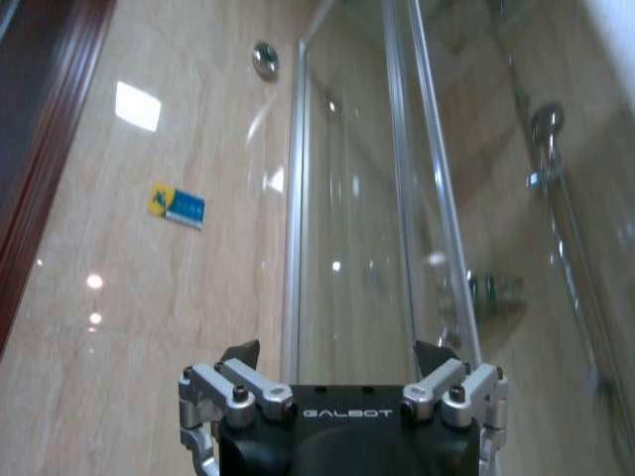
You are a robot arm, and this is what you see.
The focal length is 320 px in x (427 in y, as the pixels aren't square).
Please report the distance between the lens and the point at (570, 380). 95.3 centimeters
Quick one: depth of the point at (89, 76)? 70.9 centimeters
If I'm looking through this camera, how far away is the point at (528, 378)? 104.7 centimeters
